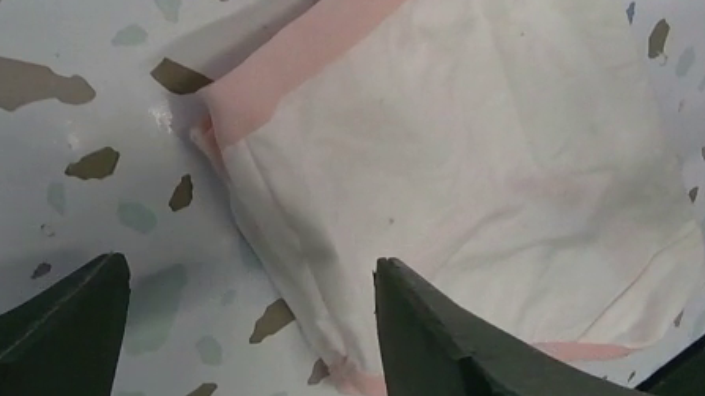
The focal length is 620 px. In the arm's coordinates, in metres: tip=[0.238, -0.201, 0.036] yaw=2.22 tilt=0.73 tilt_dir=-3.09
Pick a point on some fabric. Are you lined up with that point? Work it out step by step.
Fabric: at (455, 122)
Going straight down, the gripper lands at: (206, 230)
Offset right in the picture ≈ 0.084 m
Offset up in the picture ≈ 0.026 m
Picture right, in the arm's axes = (cos(yaw), sin(yaw)) = (cos(2.22), sin(2.22)) = (-0.605, 0.797)
Picture up, in the arm's axes = (-sin(yaw), cos(yaw)) = (-0.797, -0.605)
Move = offset right × picture right + offset up × picture up = 0.084 × (-0.605, 0.797) + 0.026 × (-0.797, -0.605) = (-0.072, 0.051) m
New position = tip + move = (0.238, -0.201) + (-0.072, 0.051) = (0.166, -0.150) m
Length of the move = √((-0.072)² + 0.051²) = 0.088 m
Lined up (within 0.02 m)? 0.088 ≥ 0.02, so no
